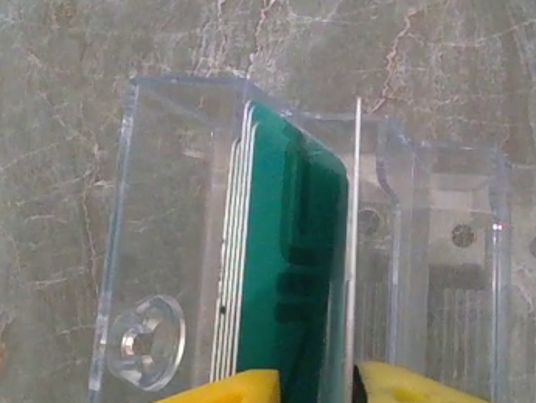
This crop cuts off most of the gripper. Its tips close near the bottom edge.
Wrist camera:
- how far forward along the approach axis is the teal credit card located at (297, 248) relative to the finger tips
Answer in centimetres. Answer in a sentence.
- The approach depth from the fingertips to the teal credit card located at (297, 248) is about 3 cm.
